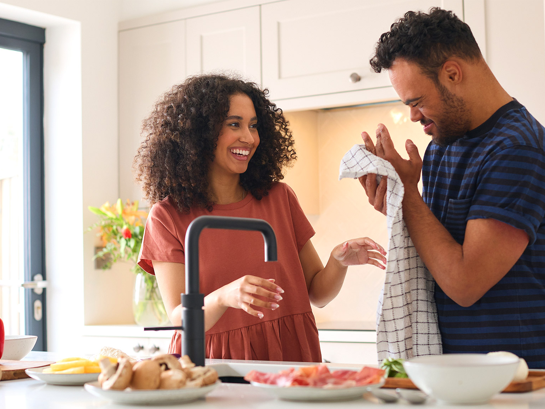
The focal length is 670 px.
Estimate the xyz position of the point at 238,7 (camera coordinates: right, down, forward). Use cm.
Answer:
(-15, -85, 288)

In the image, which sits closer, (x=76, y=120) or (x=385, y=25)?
(x=385, y=25)

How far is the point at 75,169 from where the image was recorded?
9.92 ft

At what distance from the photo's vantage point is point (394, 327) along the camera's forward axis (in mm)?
1361

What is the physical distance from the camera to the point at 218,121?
171cm

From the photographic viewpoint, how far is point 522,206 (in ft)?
3.87

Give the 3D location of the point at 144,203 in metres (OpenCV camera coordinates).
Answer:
(-0.59, 0.00, 3.08)

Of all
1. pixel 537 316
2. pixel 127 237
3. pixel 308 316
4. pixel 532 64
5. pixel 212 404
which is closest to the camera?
pixel 212 404

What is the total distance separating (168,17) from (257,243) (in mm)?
1761

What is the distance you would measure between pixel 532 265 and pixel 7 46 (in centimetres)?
254

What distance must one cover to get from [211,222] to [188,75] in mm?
2115

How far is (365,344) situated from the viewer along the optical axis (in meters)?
2.46

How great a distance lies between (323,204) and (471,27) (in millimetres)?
1063

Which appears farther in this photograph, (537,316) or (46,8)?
(46,8)

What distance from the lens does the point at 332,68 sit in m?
2.69

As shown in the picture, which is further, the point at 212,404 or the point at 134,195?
the point at 134,195

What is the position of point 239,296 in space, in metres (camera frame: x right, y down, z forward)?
(-0.06, 0.17, 1.23)

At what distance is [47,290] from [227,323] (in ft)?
5.81

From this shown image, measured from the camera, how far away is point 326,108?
2992 mm

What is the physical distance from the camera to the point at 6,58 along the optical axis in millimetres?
3023

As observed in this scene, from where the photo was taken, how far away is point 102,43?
3.12 metres

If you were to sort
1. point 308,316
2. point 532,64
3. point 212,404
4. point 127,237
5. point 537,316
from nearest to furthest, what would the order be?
point 212,404, point 537,316, point 308,316, point 532,64, point 127,237

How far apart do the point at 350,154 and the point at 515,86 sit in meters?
1.33
